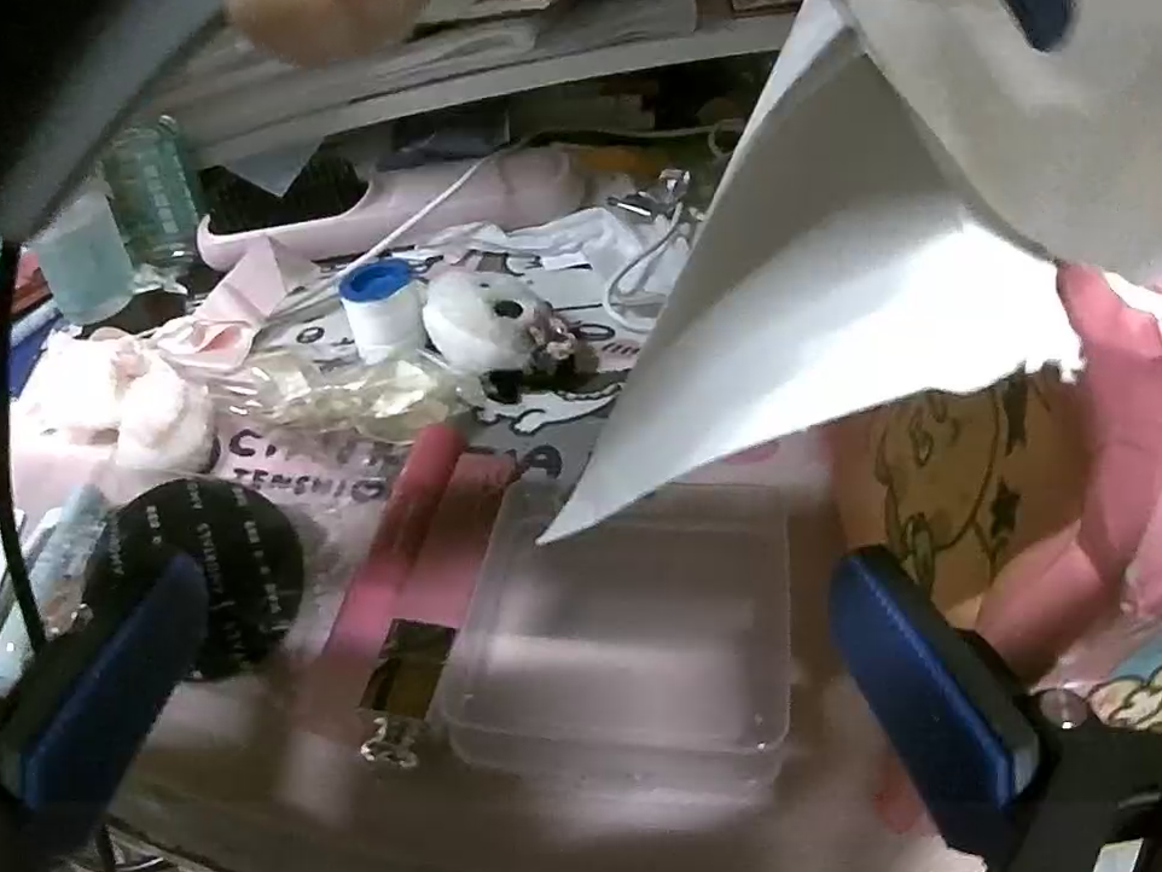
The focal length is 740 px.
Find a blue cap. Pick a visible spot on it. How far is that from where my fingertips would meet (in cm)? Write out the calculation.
Where the fingertips would meet: pixel (525, 539), depth ≈ 12.9 cm
Blue cap: pixel (383, 277), depth ≈ 27.8 cm
Ahead = object depth − fingertip depth = 27.8 − 12.9 = 14.9 cm
Right of the fingertips ≈ -5.3 cm
Down from the fingertips ≈ -5.9 cm
Straight-line distance = √(ahead² + right² + down²) = √(14.9² + (-5.3)² + (-5.9)²) = 16.9 cm
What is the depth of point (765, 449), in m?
0.217
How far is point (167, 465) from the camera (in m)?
0.233
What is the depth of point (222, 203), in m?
0.359
